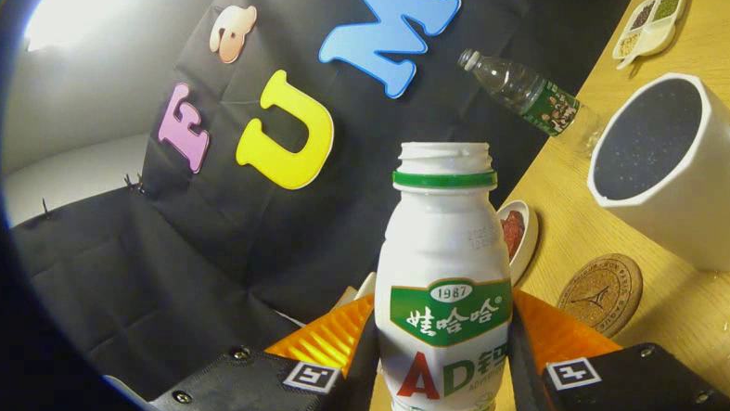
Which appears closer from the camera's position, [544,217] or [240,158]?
[544,217]

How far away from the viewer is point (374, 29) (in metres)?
0.657

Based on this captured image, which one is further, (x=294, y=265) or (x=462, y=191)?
(x=294, y=265)

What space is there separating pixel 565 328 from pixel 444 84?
2.240 feet

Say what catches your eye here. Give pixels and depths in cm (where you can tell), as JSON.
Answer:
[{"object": "white cup", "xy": [685, 169], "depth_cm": 5.7}, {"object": "small white juice bottle", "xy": [444, 271], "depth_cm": 9.9}, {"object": "round cork coaster", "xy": [601, 293], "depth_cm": 17.7}, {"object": "divided snack tray", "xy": [650, 25], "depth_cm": 21.6}, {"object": "clear plastic water bottle", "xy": [528, 95]}]

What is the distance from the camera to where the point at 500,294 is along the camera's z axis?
0.102m

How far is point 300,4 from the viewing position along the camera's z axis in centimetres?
69.7

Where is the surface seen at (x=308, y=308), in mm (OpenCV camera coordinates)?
(-207, 392, 964)

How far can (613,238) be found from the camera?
199 mm

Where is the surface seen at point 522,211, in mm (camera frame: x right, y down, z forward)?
(215, 14, 380)

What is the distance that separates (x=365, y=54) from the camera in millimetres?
683

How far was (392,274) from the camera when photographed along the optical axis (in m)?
0.109

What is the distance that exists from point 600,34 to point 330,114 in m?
0.747

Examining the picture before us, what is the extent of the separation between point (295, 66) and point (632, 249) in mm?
863

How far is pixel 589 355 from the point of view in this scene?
0.068 m

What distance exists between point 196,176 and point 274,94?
0.468m

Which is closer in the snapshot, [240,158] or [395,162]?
[395,162]

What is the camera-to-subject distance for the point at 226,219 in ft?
3.197
